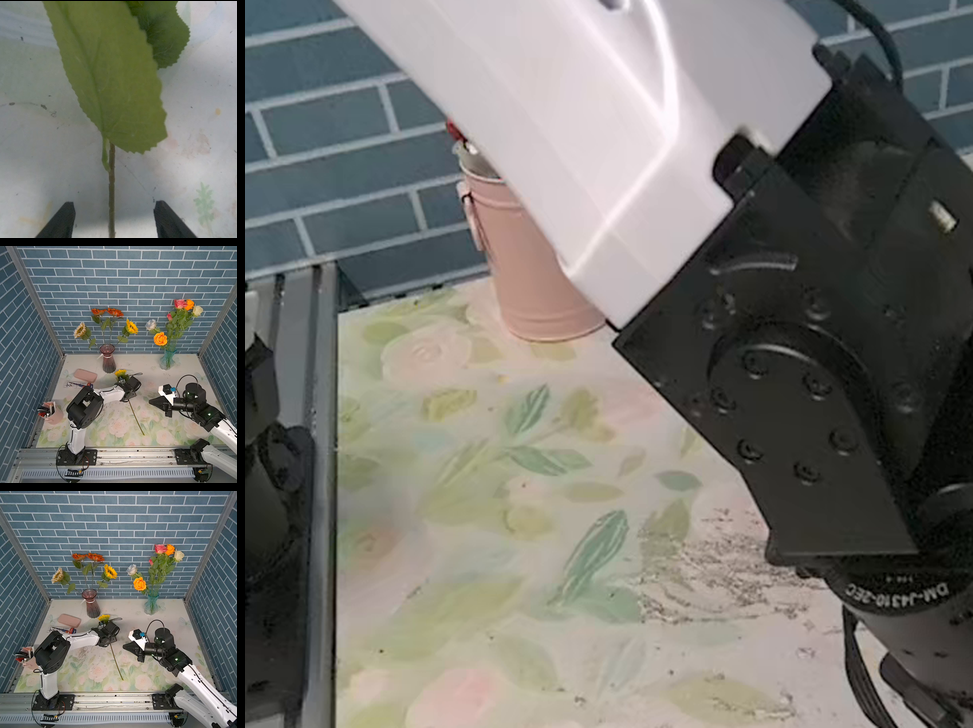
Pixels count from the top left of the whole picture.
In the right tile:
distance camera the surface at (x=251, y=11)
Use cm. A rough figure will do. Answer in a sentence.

The distance from the camera to the surface at (x=251, y=11) is 65 centimeters.

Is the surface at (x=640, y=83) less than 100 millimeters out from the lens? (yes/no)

No

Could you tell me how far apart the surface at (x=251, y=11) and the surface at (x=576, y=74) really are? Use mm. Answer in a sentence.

A string stretched from the surface at (x=251, y=11) to the surface at (x=576, y=74) would measure 547 millimeters.

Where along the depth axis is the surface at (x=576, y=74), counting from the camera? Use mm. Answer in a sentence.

The distance from the camera to the surface at (x=576, y=74) is 184 millimeters.

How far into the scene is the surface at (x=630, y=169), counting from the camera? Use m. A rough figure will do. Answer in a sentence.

From the lens, the surface at (x=630, y=169) is about 0.18 meters away.

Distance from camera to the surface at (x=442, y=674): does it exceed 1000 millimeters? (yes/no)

No

